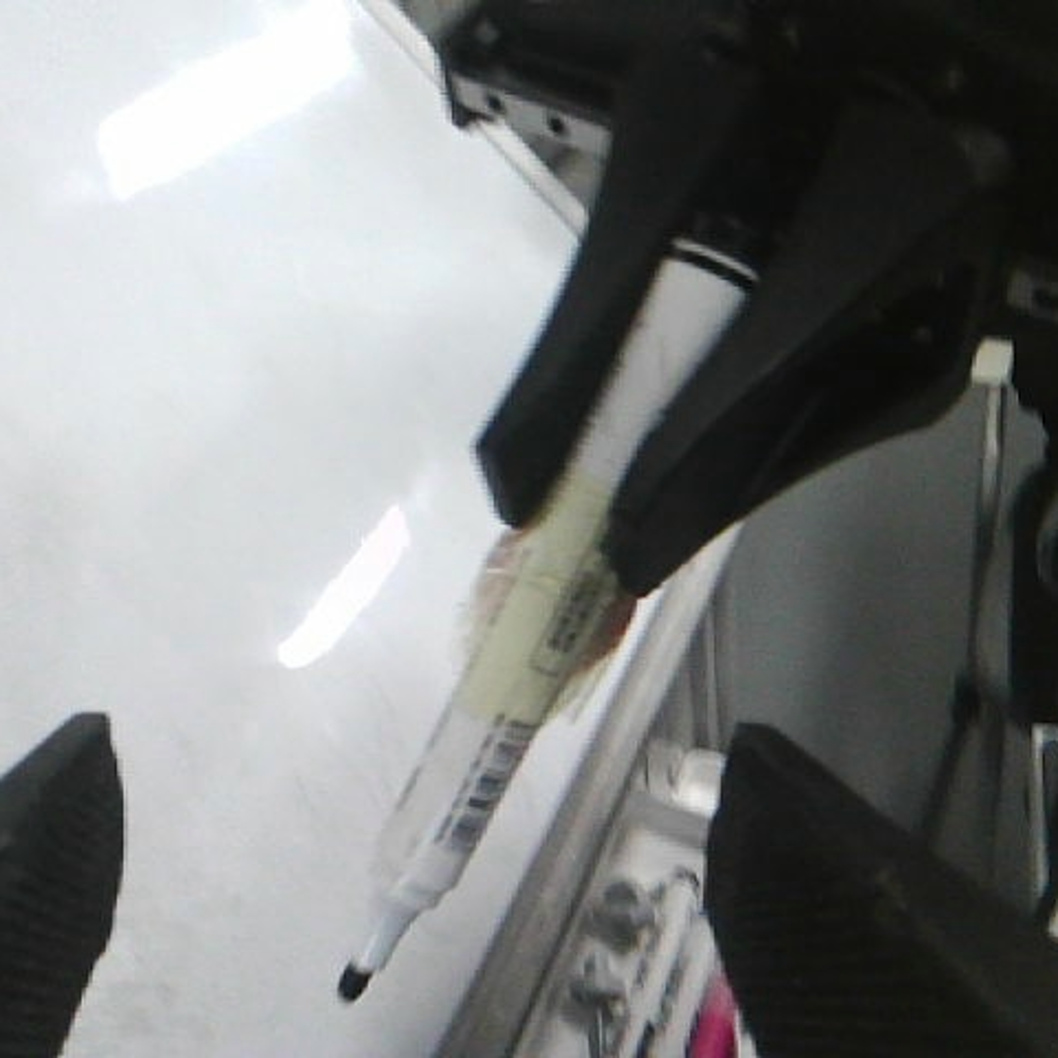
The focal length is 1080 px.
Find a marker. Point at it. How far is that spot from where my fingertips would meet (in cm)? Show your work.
Where the fingertips would meet: pixel (414, 793), depth: about 11.6 cm
Marker: pixel (552, 596), depth: about 16.7 cm
Forward = object depth - fingertip depth = 16.7 - 11.6 = 5.1 cm
Right of the fingertips: about 2.1 cm
Down from the fingertips: about -1.6 cm
Total distance = sqrt(forward^2 + right^2 + down^2) = sqrt(5.1^2 + 2.1^2 + (-1.6)^2) = 5.7 cm
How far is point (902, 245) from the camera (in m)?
0.15
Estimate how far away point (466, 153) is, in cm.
55.8
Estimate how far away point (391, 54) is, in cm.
56.1
